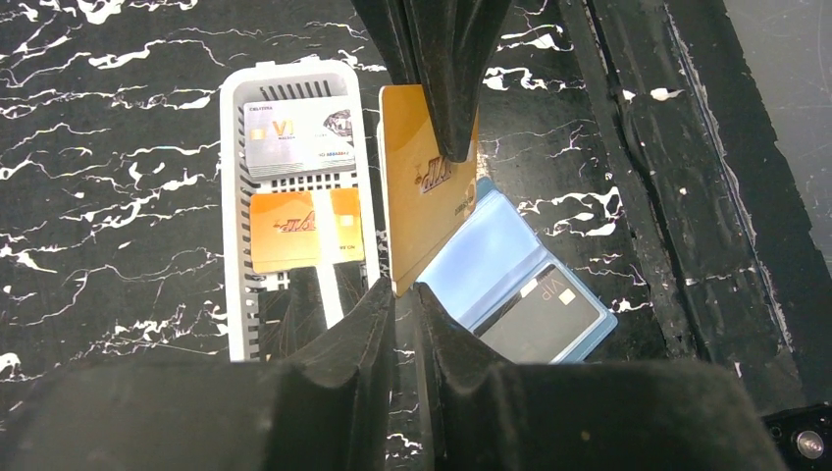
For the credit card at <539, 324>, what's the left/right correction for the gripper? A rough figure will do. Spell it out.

ten centimetres right

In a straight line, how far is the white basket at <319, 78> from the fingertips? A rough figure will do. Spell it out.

twenty-five centimetres

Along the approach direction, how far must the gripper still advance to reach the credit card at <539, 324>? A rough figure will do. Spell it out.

eight centimetres

